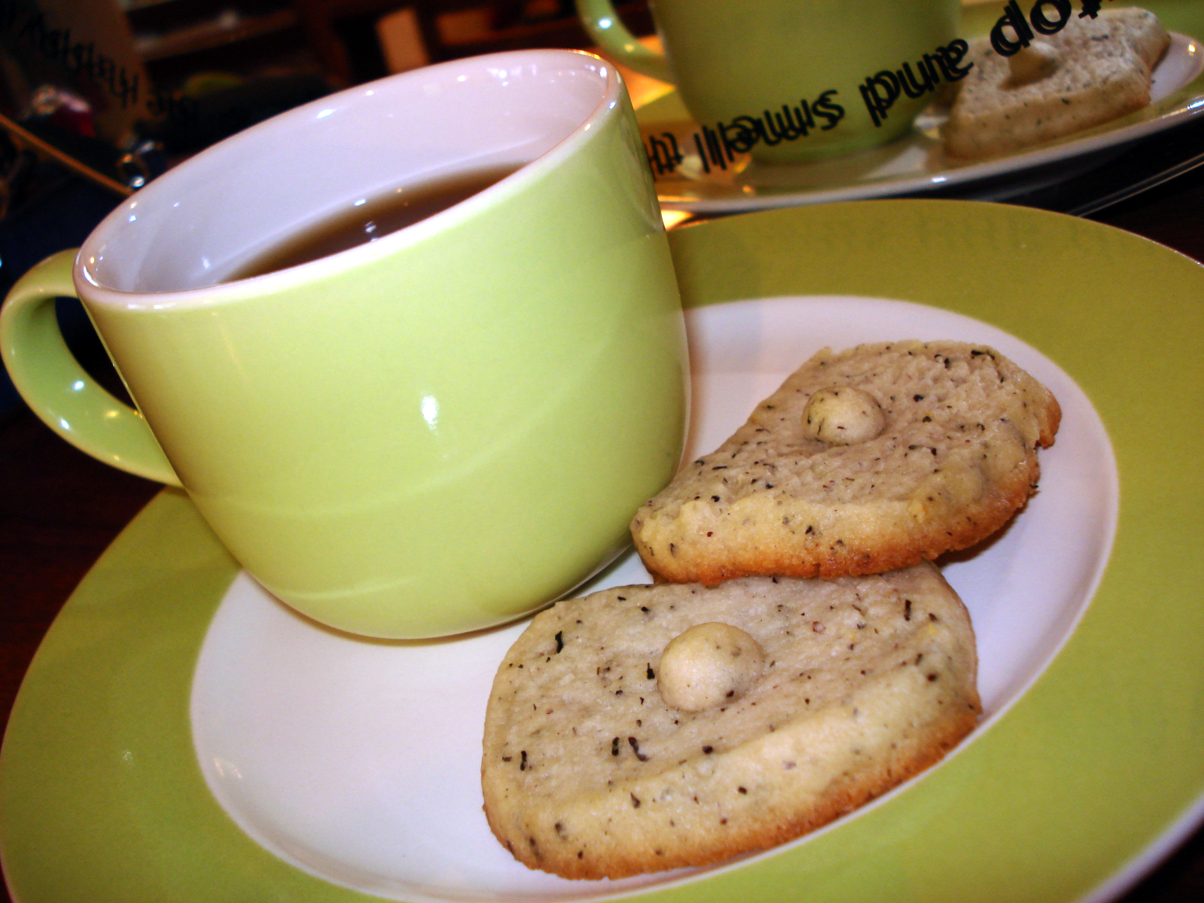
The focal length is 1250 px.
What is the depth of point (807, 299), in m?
0.23
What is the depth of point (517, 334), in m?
0.16
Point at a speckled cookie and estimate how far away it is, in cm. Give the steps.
Position in the image: (735, 719)
Opposite edges: (482, 777), (973, 650)
Size in pixels = sqrt((973 - 482)^2 + (777 - 650)^2) = 507 px
Actual size ≈ 6.3 cm
Distance = focal length * actual size / size in pixels = 1250 * 6.3 / 507 = 15.5 cm
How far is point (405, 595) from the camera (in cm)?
17.6
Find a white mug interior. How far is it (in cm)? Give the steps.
Position in the image: (346, 166)
Opposite edges: (76, 272), (611, 70)
Size in pixels = sqrt((611 - 76)^2 + (272 - 70)^2) = 572 px
Actual size ≈ 9.8 cm
Distance = focal length * actual size / size in pixels = 1250 * 9.8 / 572 = 21.4 cm
